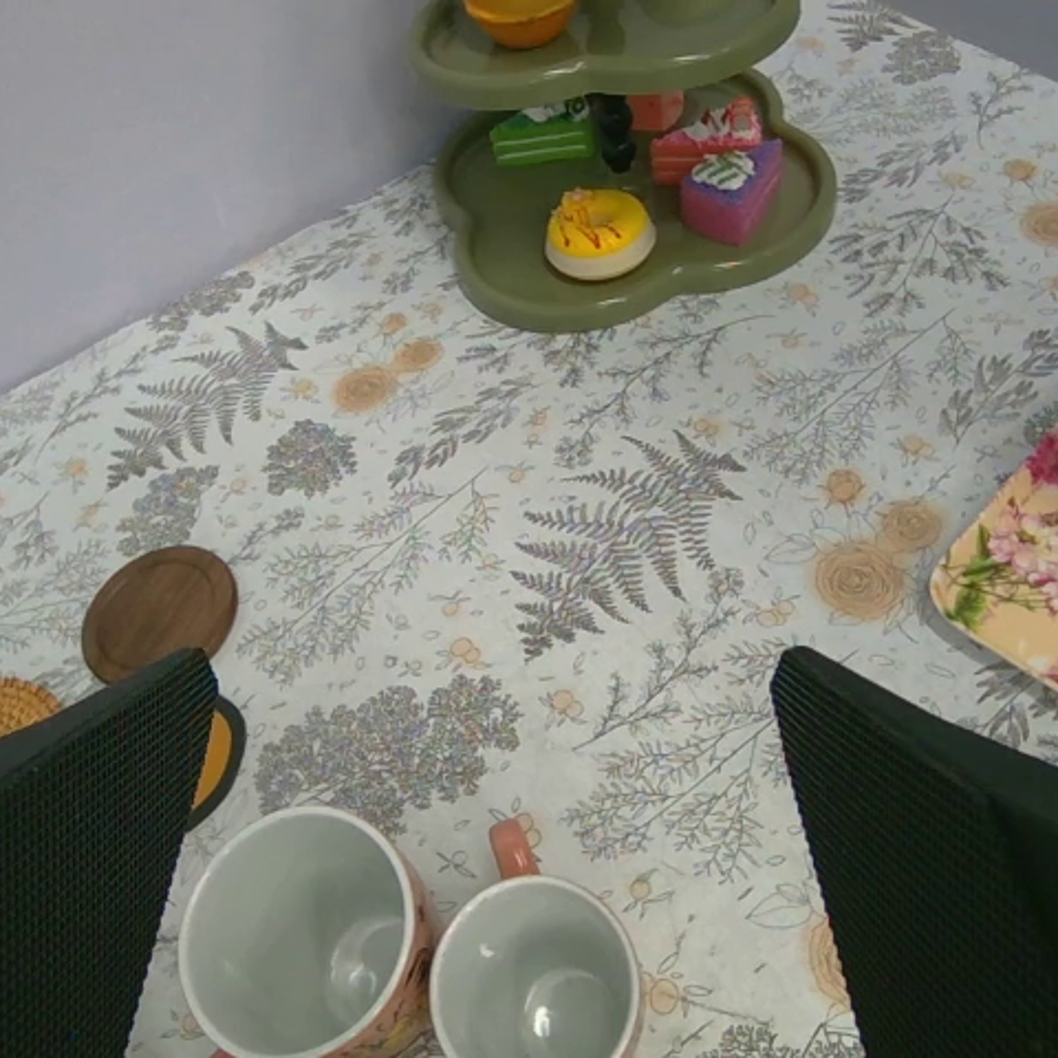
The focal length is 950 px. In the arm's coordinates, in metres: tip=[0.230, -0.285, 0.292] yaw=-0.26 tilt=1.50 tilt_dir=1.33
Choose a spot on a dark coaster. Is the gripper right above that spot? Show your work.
Dark coaster: at (166, 600)
Spot straight below the gripper: (610, 946)
Gap right in the image ≈ -0.241 m
Gap up in the image ≈ 0.205 m
Image right, in the arm's axes = (cos(yaw), sin(yaw)) = (cos(-0.26), sin(-0.26)) = (0.966, -0.257)
Image up, in the arm's axes = (-sin(yaw), cos(yaw)) = (0.257, 0.966)
Move = gap right · image right + gap up · image up = -0.241 · (0.966, -0.257) + 0.205 · (0.257, 0.966) = (-0.180, 0.260) m
New position = tip + move = (0.230, -0.285) + (-0.180, 0.260) = (0.050, -0.025) m
Distance to move = √((-0.180)² + 0.260²) = 0.316 m
Lined up (within 0.02 m)? 0.316 ≥ 0.02, so no
